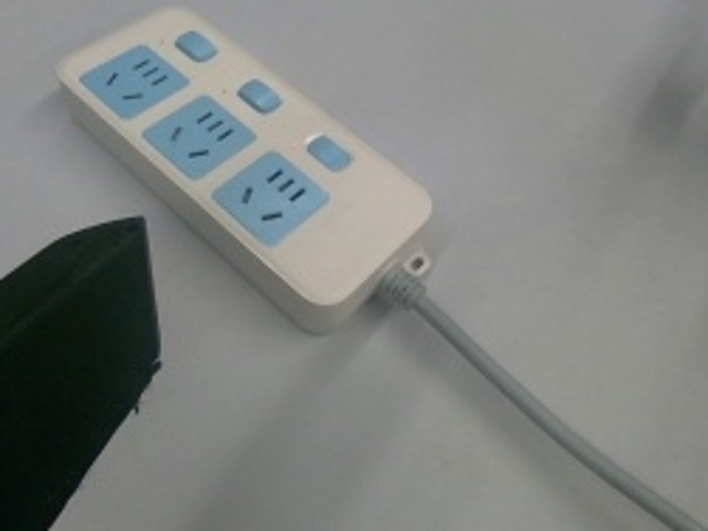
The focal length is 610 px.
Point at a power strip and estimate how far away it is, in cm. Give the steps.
Position in the image: (286, 190)
Edge pixels: (191, 222), (306, 97)
Size in pixels = √((306 - 191)² + (222 - 97)²) = 170 px
True size ≈ 7.4 cm
Distance from the camera = focal length × true size / size in pixels = 610 × 7.4 / 170 = 26.6 cm
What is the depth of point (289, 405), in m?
0.227
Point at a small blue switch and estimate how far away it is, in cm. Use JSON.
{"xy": [328, 151], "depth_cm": 25.9}
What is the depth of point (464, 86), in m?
0.336
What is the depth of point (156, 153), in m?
0.244
